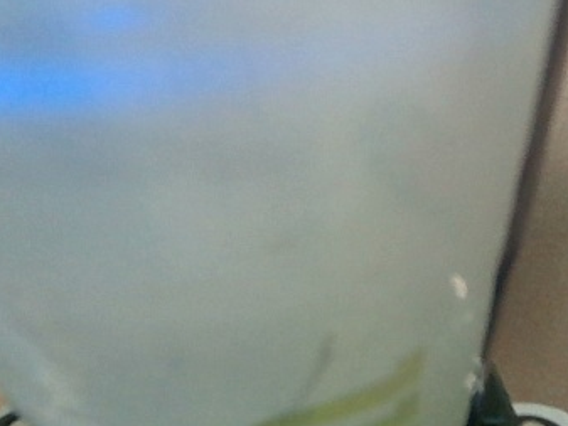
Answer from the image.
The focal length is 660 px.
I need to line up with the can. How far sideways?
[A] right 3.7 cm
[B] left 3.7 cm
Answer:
[B]
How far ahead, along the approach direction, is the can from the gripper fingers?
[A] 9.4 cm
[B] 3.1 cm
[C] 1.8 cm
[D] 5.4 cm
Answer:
[A]
